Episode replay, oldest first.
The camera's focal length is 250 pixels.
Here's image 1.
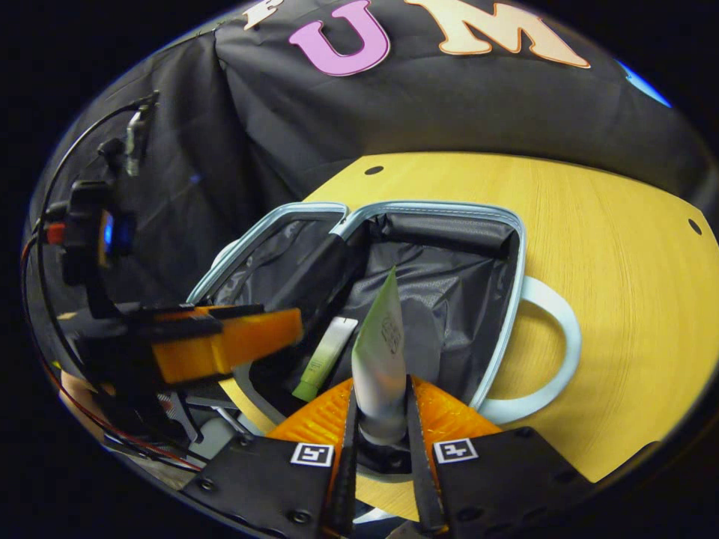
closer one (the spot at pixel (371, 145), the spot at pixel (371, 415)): The spot at pixel (371, 415).
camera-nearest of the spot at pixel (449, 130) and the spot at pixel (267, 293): The spot at pixel (267, 293).
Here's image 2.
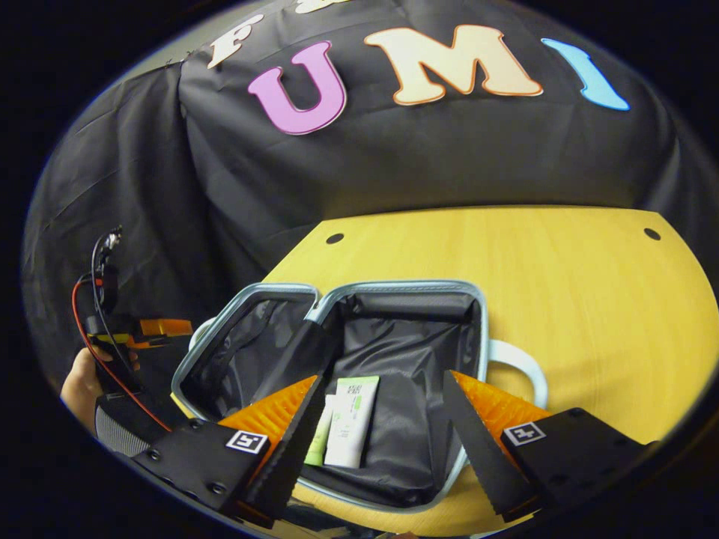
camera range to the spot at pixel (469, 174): 46.4 centimetres.
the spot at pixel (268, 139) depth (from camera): 54.0 centimetres.
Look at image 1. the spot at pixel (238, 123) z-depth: 58.1 centimetres.
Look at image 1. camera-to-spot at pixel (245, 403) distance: 22.6 centimetres.
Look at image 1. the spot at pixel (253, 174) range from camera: 80.6 centimetres.
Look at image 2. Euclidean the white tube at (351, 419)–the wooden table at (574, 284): 39.2 centimetres.
